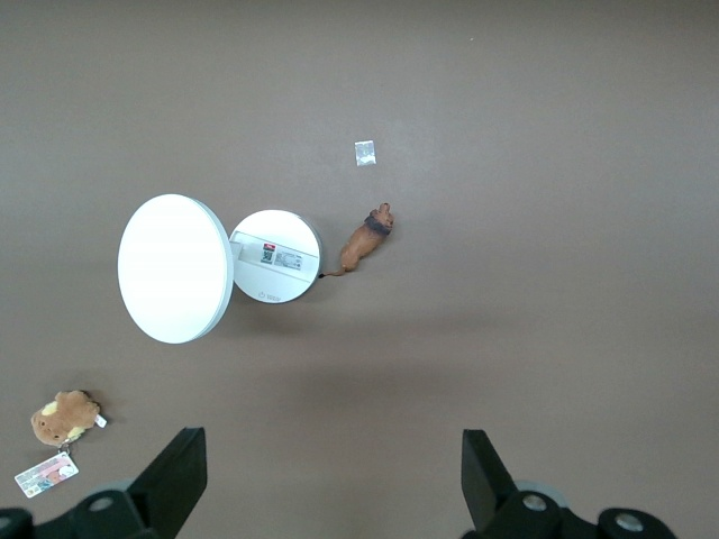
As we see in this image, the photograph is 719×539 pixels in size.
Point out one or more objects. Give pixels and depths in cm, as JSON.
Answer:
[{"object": "table", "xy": [334, 472], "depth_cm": 61.0}]

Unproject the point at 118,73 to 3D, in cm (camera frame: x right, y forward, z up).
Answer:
(-31.5, 55.6, 25.9)

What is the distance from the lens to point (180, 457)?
0.130 m

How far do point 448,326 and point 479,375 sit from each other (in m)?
0.080

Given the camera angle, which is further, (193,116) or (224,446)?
(224,446)

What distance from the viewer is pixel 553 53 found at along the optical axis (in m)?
0.539

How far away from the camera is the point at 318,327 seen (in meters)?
0.587

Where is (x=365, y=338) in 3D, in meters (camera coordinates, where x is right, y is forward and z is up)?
(0.004, 0.587, -0.086)

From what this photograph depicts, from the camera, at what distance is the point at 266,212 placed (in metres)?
0.536

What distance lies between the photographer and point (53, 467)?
0.616m

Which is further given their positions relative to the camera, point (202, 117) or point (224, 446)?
point (224, 446)

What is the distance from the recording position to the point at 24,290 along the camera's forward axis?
592mm

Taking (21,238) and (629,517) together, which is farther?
(21,238)

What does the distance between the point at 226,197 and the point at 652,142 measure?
1.807ft

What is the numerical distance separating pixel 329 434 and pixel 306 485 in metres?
0.085

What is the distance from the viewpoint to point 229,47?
1.798ft

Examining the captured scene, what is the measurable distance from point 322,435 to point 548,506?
539 millimetres

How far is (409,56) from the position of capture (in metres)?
0.544
